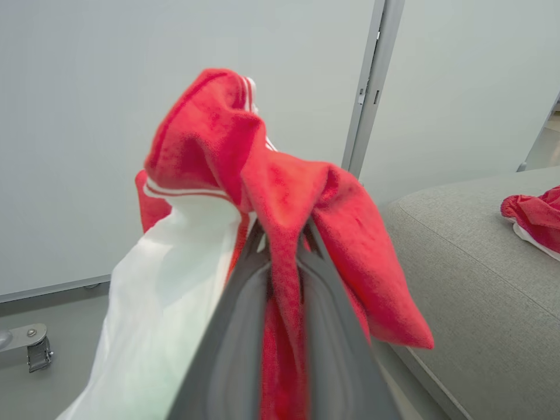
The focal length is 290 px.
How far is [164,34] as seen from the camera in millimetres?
459

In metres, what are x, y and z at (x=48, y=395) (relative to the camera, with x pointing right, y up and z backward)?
(-0.415, -0.333, -0.491)

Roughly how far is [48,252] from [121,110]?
329 millimetres

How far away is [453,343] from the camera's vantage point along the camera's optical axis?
1.451 ft

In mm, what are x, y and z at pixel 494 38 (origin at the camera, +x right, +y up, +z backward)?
(619, 496, -788)

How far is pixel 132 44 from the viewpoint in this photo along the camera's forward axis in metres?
0.45

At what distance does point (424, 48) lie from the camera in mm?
709

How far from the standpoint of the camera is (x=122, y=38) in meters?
0.44

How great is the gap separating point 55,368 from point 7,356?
104mm

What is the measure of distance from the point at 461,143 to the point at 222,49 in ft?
2.83

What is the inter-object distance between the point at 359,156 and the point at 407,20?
34.0 cm

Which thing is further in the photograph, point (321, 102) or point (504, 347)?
point (321, 102)

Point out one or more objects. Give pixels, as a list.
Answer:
- white panel [158,303]

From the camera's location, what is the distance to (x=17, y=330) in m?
0.51

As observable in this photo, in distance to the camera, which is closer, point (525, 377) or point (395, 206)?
point (525, 377)

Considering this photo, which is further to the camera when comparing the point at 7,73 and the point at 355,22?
the point at 355,22

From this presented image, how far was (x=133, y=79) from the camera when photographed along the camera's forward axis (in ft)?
1.56

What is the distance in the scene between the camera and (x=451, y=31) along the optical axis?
0.71 meters
